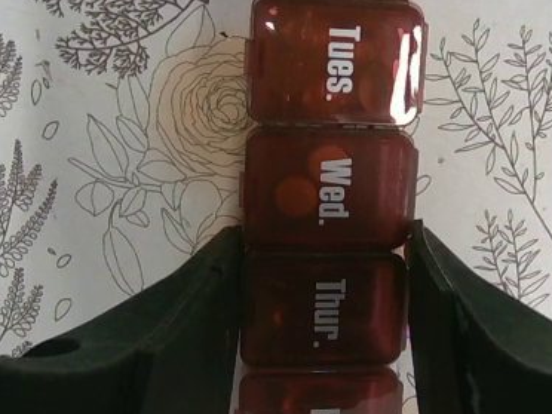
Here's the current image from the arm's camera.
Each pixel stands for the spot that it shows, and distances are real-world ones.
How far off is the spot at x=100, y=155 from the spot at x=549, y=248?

124 millimetres

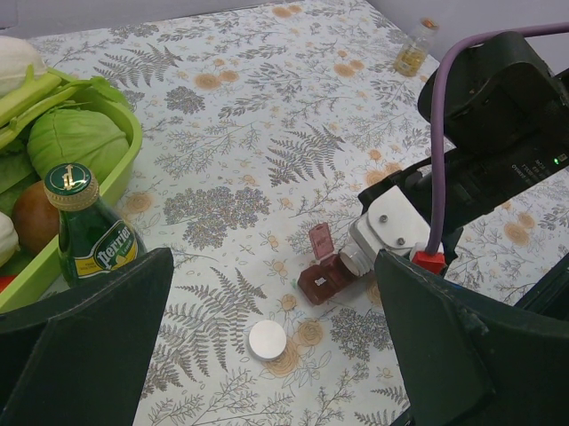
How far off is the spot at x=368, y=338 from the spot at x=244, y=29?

585 millimetres

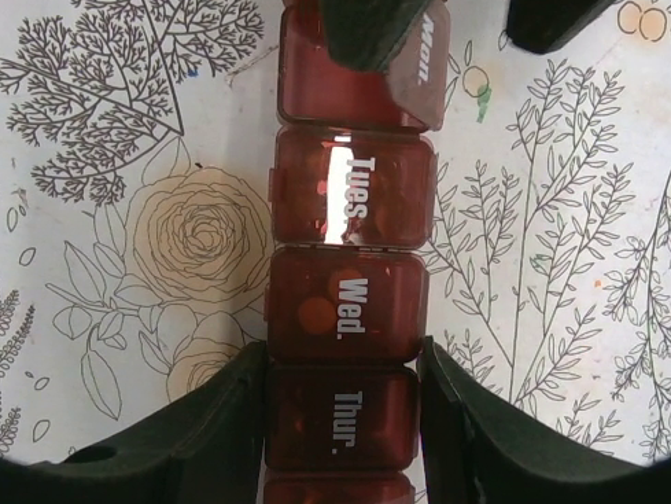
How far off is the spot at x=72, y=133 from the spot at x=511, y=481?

134 millimetres

